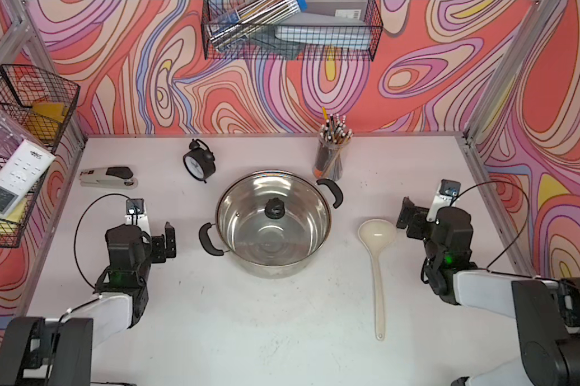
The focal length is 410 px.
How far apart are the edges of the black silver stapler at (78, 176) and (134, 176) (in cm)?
15.2
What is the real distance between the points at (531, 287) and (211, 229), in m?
0.588
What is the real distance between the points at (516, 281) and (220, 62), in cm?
83.0
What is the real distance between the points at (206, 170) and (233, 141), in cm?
22.5
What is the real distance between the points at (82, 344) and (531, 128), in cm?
106.9
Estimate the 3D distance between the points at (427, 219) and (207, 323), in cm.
51.9
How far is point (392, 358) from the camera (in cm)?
84.4
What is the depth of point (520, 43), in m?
1.010
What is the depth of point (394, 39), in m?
1.044
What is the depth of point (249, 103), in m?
1.186
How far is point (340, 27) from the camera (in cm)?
89.4
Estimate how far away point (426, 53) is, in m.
1.062
